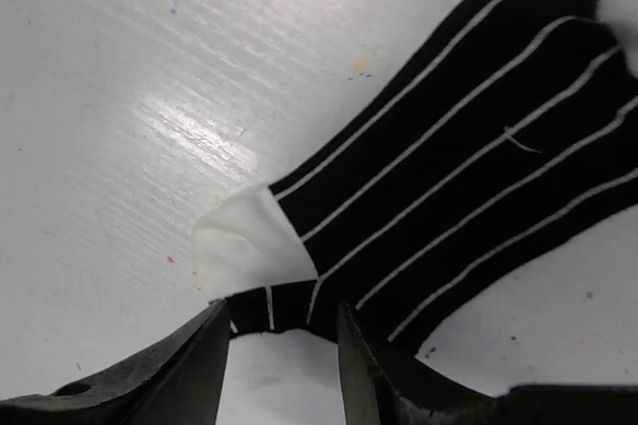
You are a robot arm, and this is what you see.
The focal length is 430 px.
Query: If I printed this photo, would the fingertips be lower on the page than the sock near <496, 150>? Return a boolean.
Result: true
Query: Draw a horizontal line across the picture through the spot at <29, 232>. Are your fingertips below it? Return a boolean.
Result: true
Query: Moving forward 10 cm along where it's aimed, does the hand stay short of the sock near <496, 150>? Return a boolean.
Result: false
